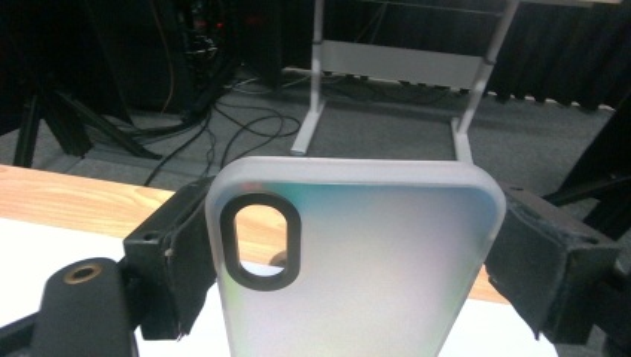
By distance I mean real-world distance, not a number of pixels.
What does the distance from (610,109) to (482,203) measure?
8.319 ft

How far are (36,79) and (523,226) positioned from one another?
5.160ft

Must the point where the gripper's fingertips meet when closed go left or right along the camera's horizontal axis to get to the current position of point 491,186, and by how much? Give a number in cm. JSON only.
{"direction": "right", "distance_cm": 2.8}

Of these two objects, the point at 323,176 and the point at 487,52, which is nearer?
the point at 323,176

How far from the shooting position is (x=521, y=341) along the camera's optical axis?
289 millimetres

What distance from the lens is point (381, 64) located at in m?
1.503

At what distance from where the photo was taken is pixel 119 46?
1.265 metres

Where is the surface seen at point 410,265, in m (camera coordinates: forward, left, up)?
(0.075, -0.022, -0.021)

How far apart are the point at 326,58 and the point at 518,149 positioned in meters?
1.051

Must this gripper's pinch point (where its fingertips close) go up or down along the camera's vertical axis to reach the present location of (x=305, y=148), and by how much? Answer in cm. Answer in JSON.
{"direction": "up", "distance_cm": 14.3}

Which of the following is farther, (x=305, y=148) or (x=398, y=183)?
(x=305, y=148)

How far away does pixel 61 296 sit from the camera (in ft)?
0.181

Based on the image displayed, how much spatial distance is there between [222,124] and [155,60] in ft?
1.430

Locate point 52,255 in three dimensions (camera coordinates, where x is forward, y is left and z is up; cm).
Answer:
(33.5, 27.4, -8.1)

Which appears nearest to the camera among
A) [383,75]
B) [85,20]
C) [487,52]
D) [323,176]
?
[323,176]

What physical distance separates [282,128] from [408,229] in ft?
5.276

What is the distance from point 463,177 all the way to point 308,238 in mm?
35

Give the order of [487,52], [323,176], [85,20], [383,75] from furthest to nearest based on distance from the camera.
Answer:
1. [383,75]
2. [487,52]
3. [85,20]
4. [323,176]

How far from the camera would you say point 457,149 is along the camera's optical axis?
1.513 metres

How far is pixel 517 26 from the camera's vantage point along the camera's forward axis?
1.671 meters

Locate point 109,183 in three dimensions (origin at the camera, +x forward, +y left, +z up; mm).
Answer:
(443, 283, -8)

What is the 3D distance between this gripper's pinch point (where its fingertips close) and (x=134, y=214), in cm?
37.7

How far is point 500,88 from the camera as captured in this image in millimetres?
1897

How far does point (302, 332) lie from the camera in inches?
3.38

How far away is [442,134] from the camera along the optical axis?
5.465ft

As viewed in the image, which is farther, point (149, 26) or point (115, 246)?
point (149, 26)

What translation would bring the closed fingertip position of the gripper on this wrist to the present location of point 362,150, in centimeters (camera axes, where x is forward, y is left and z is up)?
(142.9, -21.7, 13.3)
